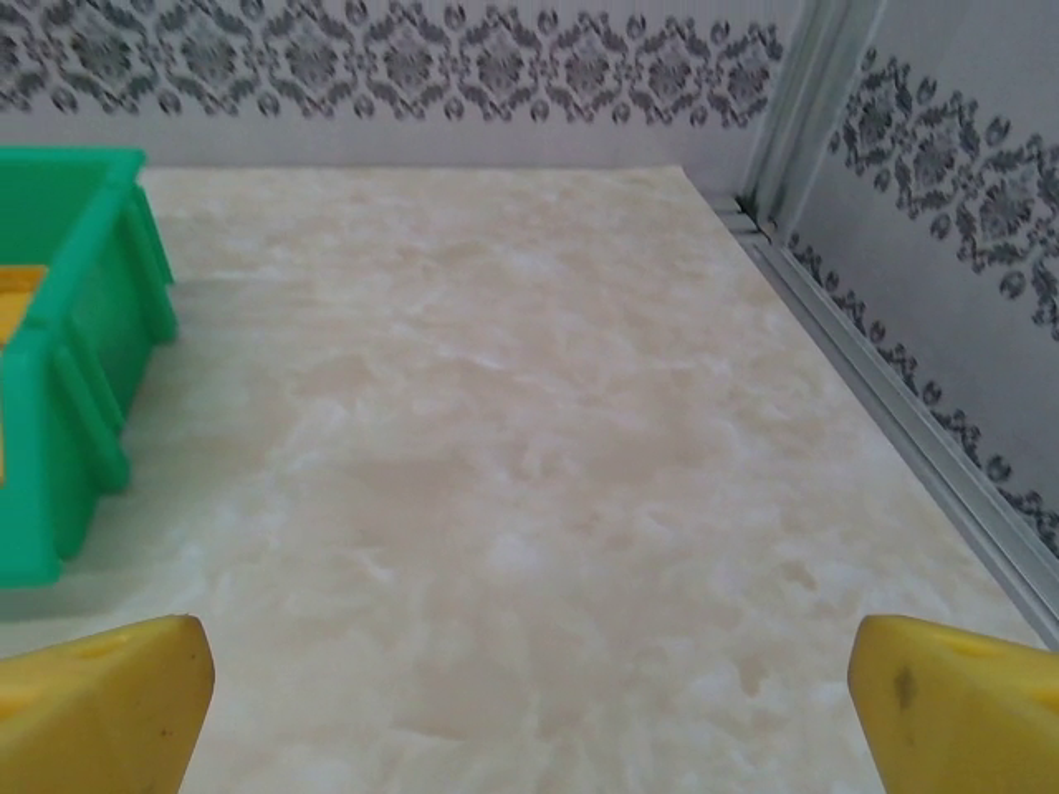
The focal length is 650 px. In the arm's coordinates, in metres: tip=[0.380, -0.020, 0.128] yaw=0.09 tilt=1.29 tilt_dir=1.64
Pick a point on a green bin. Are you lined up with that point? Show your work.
Green bin: at (67, 412)
Where the gripper would land if lowered vertically: below the picture
Offset right in the picture ≈ -0.146 m
Offset up in the picture ≈ 0.110 m
Picture right, in the arm's axes = (cos(yaw), sin(yaw)) = (cos(0.09), sin(0.09)) = (0.996, 0.090)
Picture up, in the arm's axes = (-sin(yaw), cos(yaw)) = (-0.090, 0.996)
Move = offset right × picture right + offset up × picture up = -0.146 × (0.996, 0.090) + 0.110 × (-0.090, 0.996) = (-0.155, 0.096) m
Target = tip + move = (0.380, -0.020) + (-0.155, 0.096) = (0.225, 0.076) m
Distance to move = √((-0.155)² + 0.096²) = 0.182 m
Lined up (within 0.02 m)? 0.182 ≥ 0.02, so no
